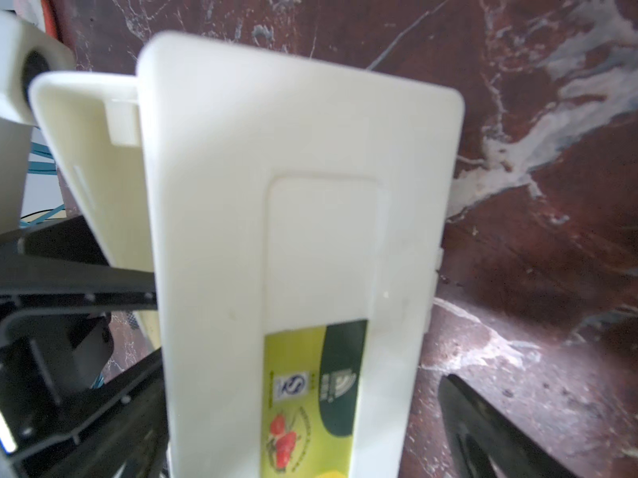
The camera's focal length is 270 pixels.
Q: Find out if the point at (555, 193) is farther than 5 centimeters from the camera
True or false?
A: true
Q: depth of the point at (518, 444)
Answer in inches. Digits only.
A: 2.5
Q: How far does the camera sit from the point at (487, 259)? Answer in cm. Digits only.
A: 11.5
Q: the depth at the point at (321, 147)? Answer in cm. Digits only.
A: 6.4
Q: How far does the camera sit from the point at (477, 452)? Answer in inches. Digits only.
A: 3.2
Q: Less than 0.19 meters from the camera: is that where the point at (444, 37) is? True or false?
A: true
